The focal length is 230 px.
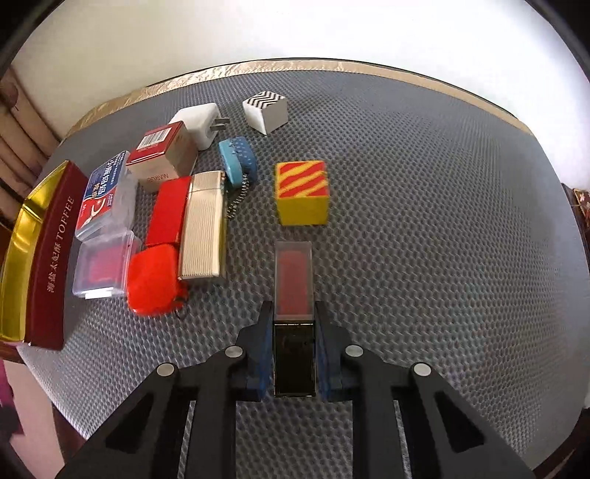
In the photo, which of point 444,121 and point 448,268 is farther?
point 444,121

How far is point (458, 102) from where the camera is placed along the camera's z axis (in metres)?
0.214

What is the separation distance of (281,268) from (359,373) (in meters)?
0.064

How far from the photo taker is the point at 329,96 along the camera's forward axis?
0.214 m

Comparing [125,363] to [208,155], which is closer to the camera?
[125,363]

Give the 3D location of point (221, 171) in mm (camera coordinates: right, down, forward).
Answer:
(-53, -57, 153)

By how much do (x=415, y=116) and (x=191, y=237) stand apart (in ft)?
0.825

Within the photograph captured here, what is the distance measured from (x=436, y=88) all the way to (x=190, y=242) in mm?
376

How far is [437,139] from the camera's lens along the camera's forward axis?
0.181 metres

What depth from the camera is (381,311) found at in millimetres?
124

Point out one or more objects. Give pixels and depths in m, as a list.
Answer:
- lipstick (293,290): 0.109 m
- carton (162,156): 0.137 m
- white charger (197,123): 0.169 m
- zigzag cube (265,111): 0.169 m
- blue keychain (238,164): 0.143 m
- gold ribbed lighter (204,228): 0.135 m

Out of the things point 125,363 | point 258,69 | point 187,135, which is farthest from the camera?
point 258,69

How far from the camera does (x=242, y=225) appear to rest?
15.3cm

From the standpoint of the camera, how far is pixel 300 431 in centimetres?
9.9

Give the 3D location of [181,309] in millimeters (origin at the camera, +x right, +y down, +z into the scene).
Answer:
(-73, 38, 131)

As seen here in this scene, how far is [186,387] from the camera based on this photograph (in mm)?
63

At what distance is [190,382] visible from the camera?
65 millimetres

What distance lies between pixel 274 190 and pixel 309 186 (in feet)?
0.146
